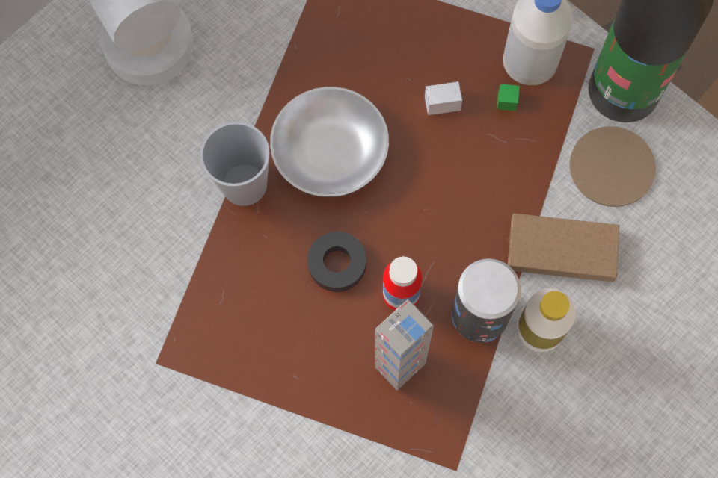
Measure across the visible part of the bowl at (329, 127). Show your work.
True size ≈ 13.5 cm
Endpoints: (329, 87), (329, 196)
Size in the image = 196 - 87 = 109 px
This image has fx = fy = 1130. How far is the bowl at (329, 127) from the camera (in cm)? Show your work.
Distance from the camera = focal length · true size / size in the image = 1130 · 13.5 / 109 = 140.0 cm
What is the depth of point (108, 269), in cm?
133.5
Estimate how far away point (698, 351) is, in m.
1.29
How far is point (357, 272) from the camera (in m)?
1.31
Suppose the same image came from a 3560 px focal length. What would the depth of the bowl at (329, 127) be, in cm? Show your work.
Distance from the camera = focal length · true size / size in the image = 3560 · 13.5 / 109 = 440.9 cm
